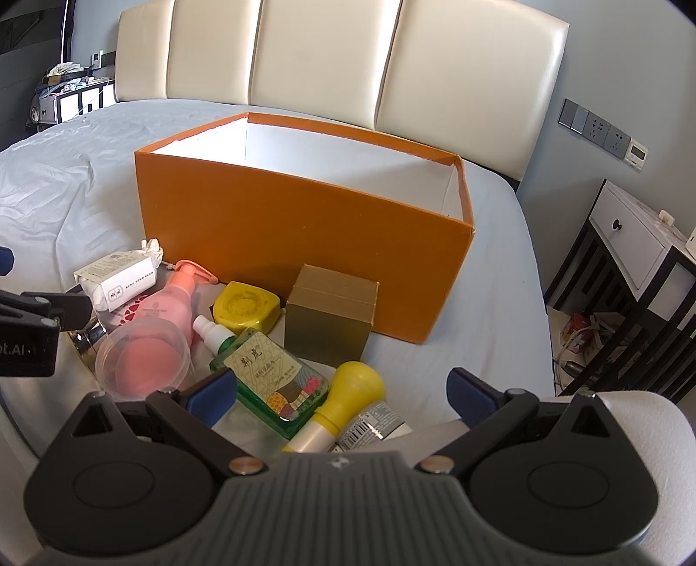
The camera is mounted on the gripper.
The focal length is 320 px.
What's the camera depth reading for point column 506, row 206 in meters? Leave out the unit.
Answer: 0.622
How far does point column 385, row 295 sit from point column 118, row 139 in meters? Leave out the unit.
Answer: 0.847
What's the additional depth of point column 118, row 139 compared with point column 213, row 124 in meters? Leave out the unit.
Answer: 0.302
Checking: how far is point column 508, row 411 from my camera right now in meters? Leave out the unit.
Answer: 0.075
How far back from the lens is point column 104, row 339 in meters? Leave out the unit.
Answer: 0.174
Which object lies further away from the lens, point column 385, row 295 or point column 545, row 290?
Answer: point column 545, row 290
